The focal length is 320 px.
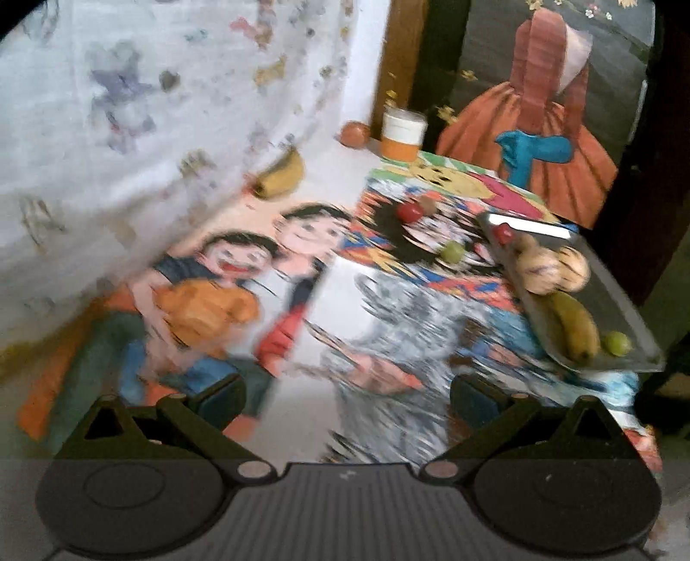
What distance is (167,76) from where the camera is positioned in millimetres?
148

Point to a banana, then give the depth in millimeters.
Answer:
(576, 326), 243 millimeters

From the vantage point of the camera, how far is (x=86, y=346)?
0.530 ft

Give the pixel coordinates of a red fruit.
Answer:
[503, 233]

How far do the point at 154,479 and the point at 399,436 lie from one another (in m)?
0.144

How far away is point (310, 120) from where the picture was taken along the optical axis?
1.359 ft

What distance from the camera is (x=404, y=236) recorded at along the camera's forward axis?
0.358 m

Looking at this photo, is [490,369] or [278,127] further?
[278,127]

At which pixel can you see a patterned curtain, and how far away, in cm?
[151, 108], 15.1 cm

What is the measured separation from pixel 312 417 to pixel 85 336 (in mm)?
168

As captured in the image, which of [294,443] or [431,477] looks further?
[294,443]

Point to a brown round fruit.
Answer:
[355, 133]

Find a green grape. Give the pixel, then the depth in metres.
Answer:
(618, 343), 0.240 metres

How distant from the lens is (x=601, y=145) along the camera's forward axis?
66.4cm

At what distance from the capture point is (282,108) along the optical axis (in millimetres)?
347

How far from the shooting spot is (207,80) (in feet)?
0.607

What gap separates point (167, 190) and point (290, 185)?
218 mm

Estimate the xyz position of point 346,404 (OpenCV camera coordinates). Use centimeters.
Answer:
(-0.1, 6.2, 18.2)

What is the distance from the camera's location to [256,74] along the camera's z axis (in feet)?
0.789

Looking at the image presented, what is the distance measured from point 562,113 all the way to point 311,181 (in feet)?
2.610

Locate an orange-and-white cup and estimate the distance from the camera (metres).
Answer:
[403, 136], 0.557 metres

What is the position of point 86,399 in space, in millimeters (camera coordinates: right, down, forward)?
(-157, 60, 137)

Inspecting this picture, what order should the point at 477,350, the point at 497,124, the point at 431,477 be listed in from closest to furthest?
the point at 431,477
the point at 477,350
the point at 497,124
